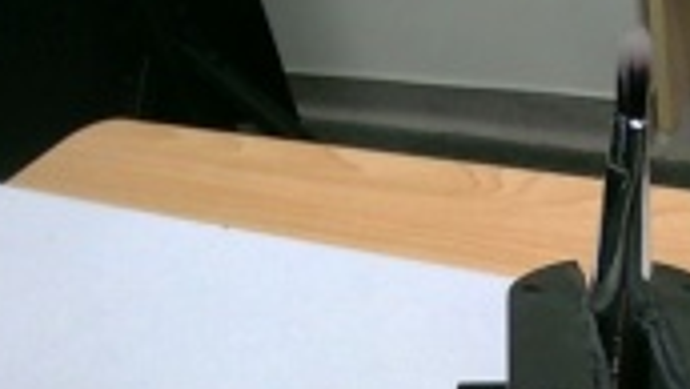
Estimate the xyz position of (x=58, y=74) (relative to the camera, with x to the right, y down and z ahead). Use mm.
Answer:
(-443, -186, 1544)

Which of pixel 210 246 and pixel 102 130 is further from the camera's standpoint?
pixel 102 130

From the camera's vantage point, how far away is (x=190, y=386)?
1.093 ft

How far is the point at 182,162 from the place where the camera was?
0.523 m

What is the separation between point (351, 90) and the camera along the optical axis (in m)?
1.737

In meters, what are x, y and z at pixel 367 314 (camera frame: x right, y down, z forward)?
(0.009, 0.046, 0.338)

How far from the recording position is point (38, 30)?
150.6 centimetres

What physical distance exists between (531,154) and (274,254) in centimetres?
116.0

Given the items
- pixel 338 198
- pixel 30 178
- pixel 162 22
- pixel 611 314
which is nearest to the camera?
pixel 611 314

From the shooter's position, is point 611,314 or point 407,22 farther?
point 407,22

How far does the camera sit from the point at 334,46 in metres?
1.693

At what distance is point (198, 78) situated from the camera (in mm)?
1613

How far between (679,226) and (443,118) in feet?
4.292

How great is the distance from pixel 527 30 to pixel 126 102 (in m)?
0.705

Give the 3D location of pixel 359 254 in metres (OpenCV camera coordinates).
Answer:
(0.007, 0.025, 0.371)

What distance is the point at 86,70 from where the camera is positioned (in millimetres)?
1576

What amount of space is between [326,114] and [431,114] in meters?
0.223

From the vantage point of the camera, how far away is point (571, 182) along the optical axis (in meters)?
0.404

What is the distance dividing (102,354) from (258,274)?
67 millimetres

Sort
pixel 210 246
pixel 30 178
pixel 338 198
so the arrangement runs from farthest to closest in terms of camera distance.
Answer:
pixel 30 178 > pixel 338 198 > pixel 210 246

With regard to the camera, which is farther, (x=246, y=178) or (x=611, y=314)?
(x=246, y=178)

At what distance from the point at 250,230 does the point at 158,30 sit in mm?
1168

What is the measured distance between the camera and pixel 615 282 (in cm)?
10.0
